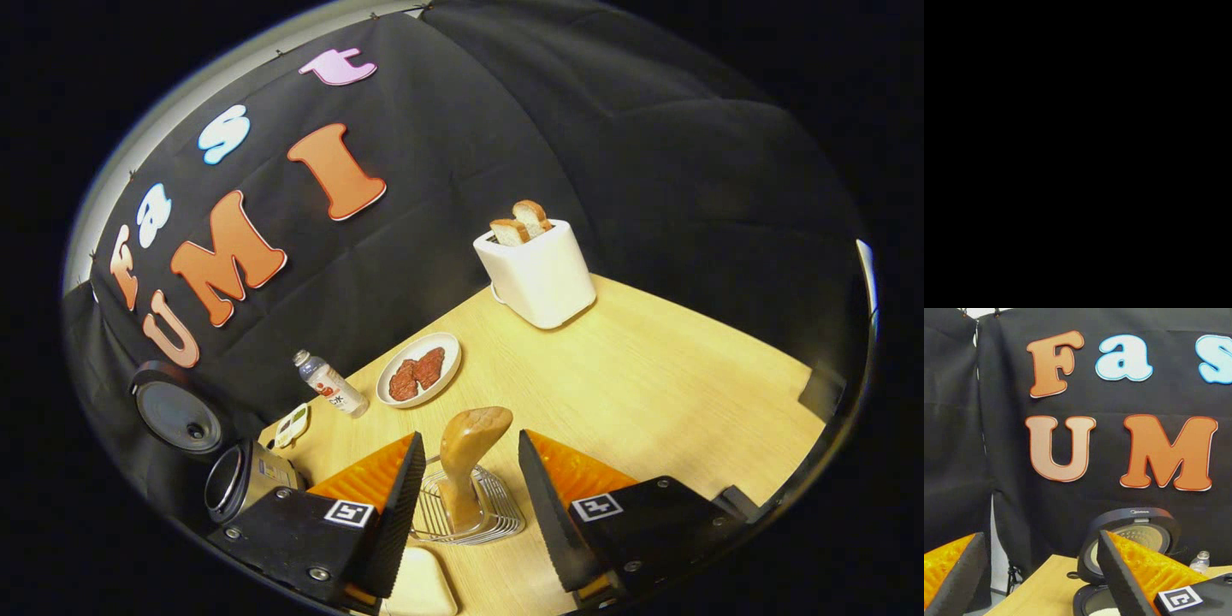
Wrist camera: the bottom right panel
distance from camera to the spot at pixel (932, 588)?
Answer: I'd estimate 0.077 meters.
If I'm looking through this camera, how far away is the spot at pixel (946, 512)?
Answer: Looks like 0.851 meters.
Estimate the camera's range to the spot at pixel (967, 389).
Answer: Around 1.011 meters.
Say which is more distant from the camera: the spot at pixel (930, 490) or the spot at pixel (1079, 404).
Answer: The spot at pixel (1079, 404) is the more distant one.
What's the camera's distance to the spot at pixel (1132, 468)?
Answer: 0.934 meters from the camera.
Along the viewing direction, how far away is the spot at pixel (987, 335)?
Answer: Roughly 1.042 meters from the viewpoint.
